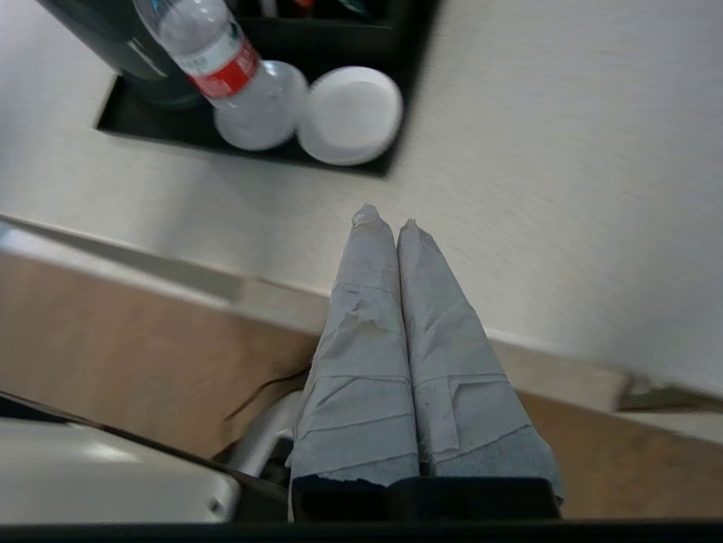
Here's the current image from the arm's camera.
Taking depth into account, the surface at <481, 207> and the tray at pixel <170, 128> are 33.9 centimeters apart.
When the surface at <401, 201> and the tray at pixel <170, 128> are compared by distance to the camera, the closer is the surface at <401, 201>.
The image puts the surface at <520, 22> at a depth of 44.8 centimeters.
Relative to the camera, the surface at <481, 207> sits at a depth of 42.2 centimeters.
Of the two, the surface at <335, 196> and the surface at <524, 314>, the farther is the surface at <335, 196>.
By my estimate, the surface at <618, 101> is 40.7 centimeters from the camera.
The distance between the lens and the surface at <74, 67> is 58.7 centimeters.
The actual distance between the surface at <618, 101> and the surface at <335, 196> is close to 25.7 centimeters.
